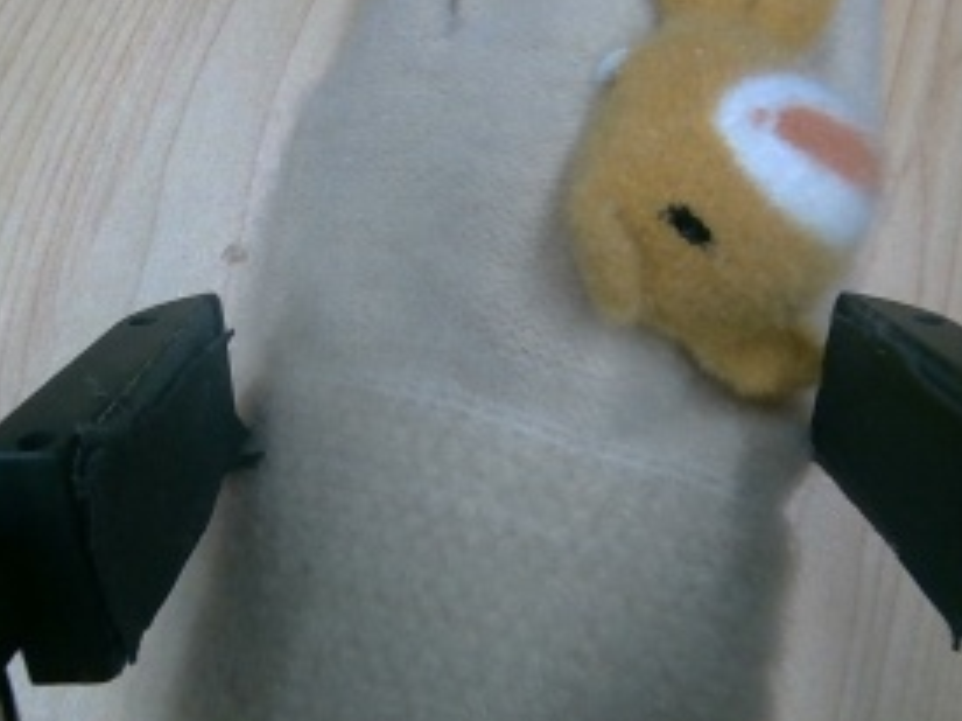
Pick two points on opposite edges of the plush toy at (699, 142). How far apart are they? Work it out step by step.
Actual size ≈ 3.2 cm
Edge pixels: (596, 113), (872, 191)
Size in pixels = √((872 − 596)² + (191 − 113)²) = 287 px
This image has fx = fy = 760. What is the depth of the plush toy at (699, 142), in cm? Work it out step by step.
Depth = focal length × actual size ÷ size in pixels = 760 × 3.2 ÷ 287 = 8.5 cm
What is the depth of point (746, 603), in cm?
8.1
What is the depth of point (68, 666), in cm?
7.1
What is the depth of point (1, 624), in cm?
6.7
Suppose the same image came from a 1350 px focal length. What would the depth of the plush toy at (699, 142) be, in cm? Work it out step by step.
Depth = focal length × actual size ÷ size in pixels = 1350 × 3.2 ÷ 287 = 15.1 cm
